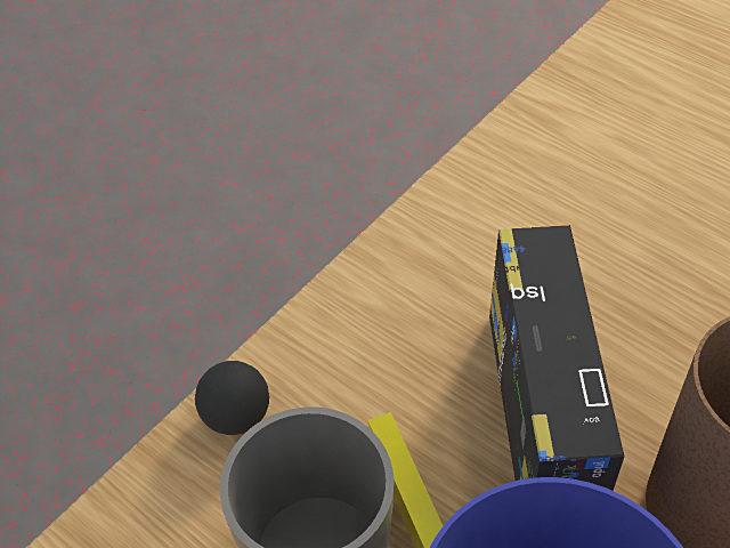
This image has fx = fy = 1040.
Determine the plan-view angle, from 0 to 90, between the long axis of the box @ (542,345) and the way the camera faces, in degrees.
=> 1
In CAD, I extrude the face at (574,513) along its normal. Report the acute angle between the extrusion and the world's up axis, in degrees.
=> 89
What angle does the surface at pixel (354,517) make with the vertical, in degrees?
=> 89
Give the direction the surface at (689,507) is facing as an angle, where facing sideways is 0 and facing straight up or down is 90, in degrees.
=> 1
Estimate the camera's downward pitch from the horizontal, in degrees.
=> 51
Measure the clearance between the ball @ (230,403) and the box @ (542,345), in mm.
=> 127
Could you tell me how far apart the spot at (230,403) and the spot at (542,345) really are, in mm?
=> 163
